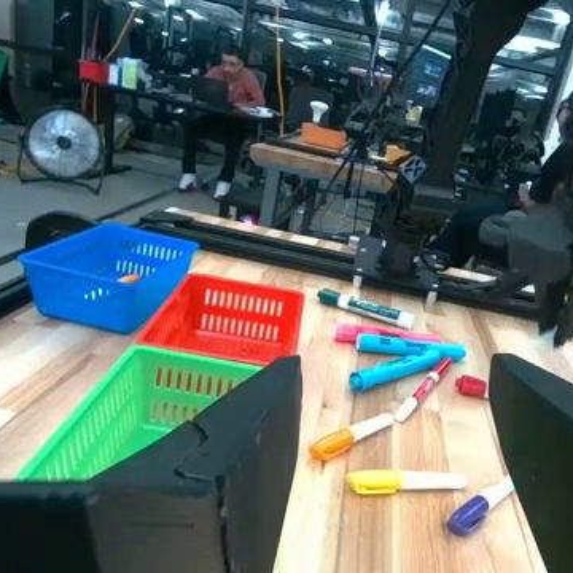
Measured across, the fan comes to 526 mm.
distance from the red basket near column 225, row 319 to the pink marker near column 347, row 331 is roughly 132 mm
